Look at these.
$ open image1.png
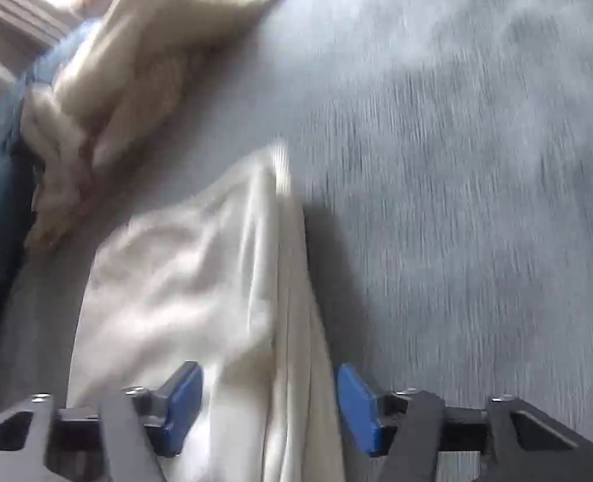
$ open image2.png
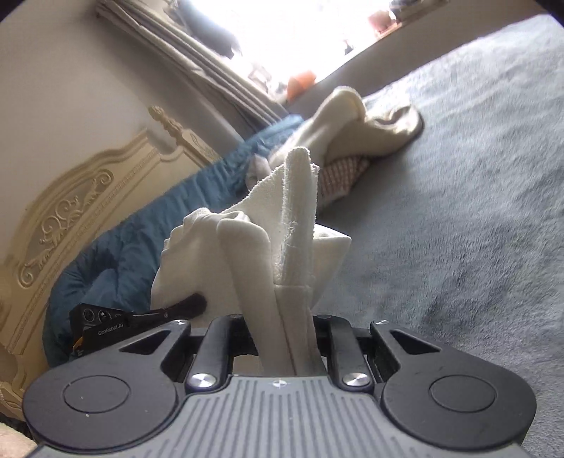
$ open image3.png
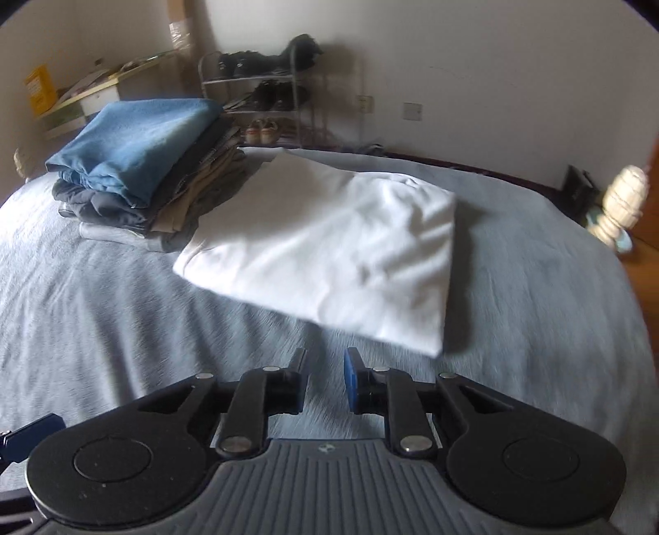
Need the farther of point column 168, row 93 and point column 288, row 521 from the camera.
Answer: point column 168, row 93
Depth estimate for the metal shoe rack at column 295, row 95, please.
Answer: 1079 millimetres
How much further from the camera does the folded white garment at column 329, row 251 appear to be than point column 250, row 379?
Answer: 233 millimetres
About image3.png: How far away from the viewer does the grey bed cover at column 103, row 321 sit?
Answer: 299 millimetres
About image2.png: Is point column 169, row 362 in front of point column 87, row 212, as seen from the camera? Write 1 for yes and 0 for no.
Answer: 1
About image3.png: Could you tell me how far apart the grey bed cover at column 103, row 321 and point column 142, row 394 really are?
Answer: 119 millimetres
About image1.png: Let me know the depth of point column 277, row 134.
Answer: 360 millimetres
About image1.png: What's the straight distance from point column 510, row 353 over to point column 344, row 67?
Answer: 264 millimetres
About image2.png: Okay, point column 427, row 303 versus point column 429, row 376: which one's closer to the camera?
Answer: point column 429, row 376
